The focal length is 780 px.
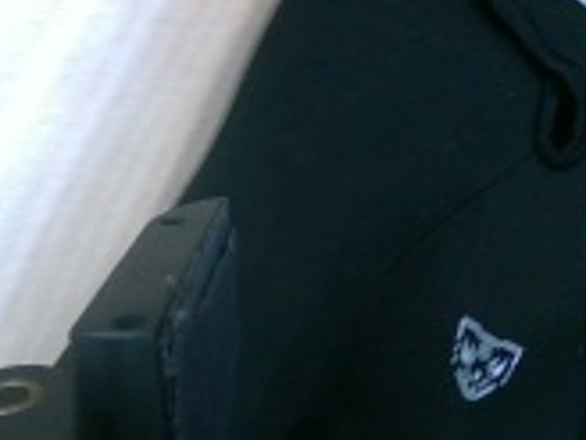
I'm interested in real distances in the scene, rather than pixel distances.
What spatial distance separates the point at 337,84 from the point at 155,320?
8.6 centimetres

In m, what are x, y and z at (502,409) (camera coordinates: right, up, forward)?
(0.040, -0.036, 0.143)

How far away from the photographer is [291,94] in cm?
15.4

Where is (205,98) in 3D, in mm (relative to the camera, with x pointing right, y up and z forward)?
(-19, 27, 177)

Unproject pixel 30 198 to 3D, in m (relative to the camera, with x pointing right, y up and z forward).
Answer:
(-0.054, 0.004, 0.167)

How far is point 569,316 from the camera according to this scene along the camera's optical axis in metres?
0.15

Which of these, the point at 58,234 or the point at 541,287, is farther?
the point at 58,234

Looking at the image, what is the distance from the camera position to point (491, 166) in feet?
0.49

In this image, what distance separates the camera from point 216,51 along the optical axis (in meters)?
0.18

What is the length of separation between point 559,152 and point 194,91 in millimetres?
80

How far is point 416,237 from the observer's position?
0.479 ft

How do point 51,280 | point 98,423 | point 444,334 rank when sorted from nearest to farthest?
1. point 98,423
2. point 444,334
3. point 51,280

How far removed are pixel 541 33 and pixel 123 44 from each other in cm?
9.0

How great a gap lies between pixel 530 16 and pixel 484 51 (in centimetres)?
1.1

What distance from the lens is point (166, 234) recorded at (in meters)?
0.10

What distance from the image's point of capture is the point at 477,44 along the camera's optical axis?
15.3cm

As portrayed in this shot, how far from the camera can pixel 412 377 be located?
0.14m

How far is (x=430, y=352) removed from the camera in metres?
0.14

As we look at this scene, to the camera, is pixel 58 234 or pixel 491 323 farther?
pixel 58 234

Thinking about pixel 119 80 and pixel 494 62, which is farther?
pixel 119 80

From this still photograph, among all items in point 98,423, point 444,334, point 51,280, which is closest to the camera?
point 98,423

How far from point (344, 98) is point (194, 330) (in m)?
0.08

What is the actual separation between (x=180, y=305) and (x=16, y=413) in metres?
0.02
